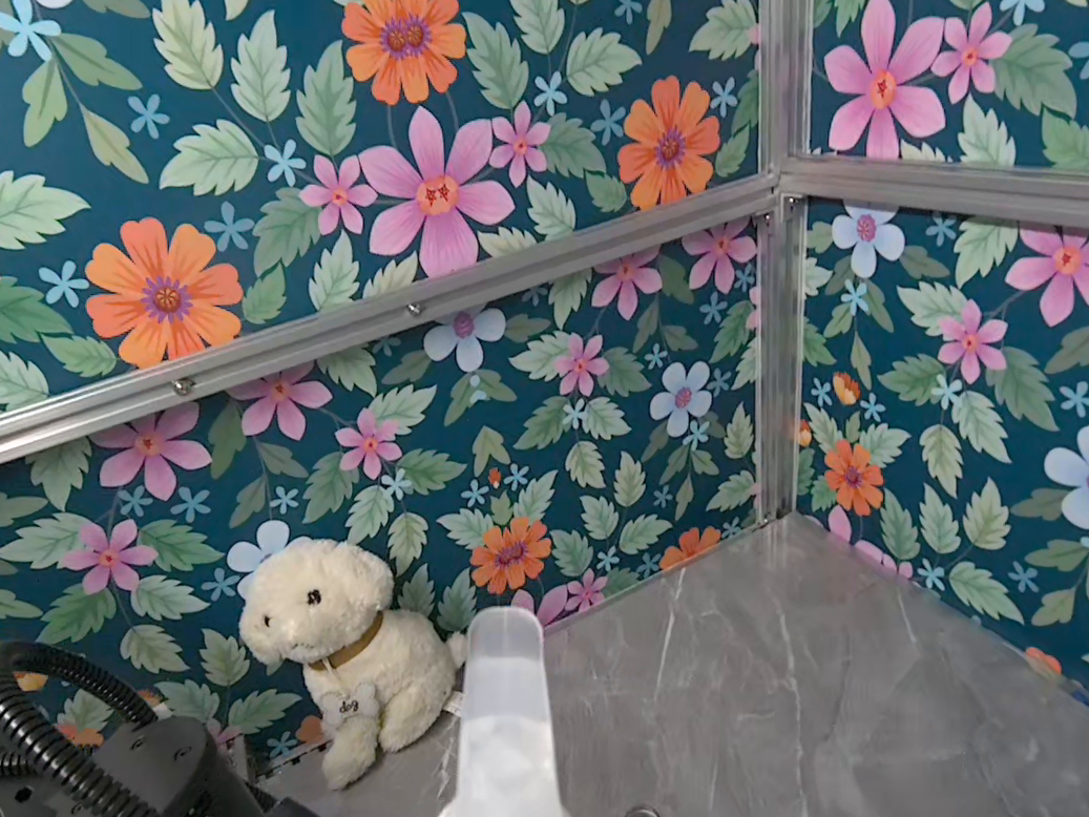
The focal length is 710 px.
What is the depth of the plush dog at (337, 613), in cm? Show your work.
Physical size ≈ 22.2 cm
Edges: (295, 542), (414, 740)
Apparent size = √((414 − 295)² + (740 − 542)²) = 231 px
Depth = focal length × physical size ÷ apparent size = 710 × 22.2 ÷ 231 = 68.2 cm
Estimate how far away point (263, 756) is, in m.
0.782
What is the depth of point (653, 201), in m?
0.725
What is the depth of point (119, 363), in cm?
59.1
